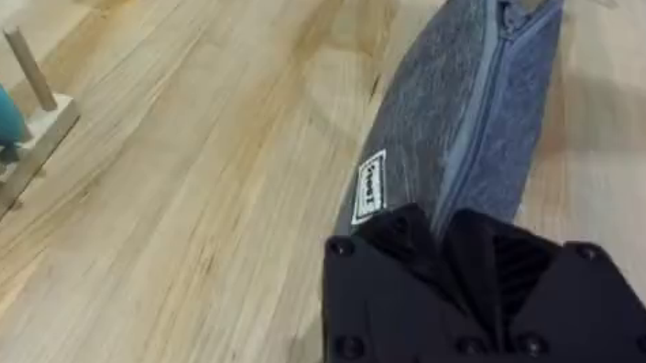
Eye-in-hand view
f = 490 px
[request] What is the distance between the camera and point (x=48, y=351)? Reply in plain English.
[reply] Roughly 0.225 meters from the viewpoint.
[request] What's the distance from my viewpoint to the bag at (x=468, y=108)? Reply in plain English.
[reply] Estimated at 0.219 meters.
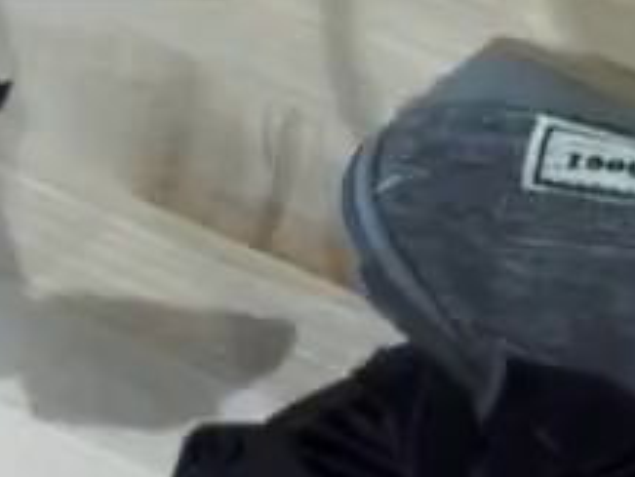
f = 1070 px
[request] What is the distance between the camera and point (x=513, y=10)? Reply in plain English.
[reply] Roughly 0.273 meters from the viewpoint.
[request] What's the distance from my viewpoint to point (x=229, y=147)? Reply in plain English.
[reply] Estimated at 0.312 meters.
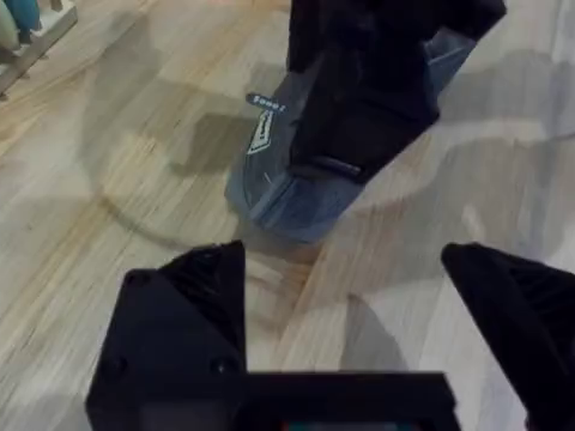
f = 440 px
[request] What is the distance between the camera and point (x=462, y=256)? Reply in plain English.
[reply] Roughly 0.170 meters from the viewpoint.
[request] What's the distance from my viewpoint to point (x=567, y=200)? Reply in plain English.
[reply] Estimated at 0.404 meters.
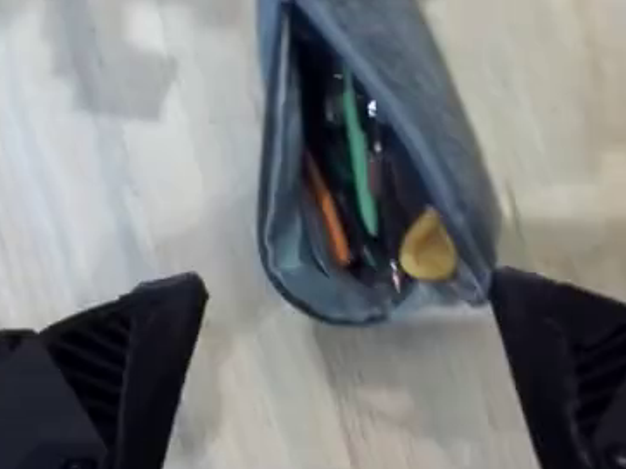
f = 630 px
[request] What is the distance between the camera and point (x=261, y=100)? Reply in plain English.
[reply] Roughly 0.391 meters from the viewpoint.
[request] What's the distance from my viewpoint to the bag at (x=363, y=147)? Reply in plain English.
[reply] Estimated at 0.348 meters.
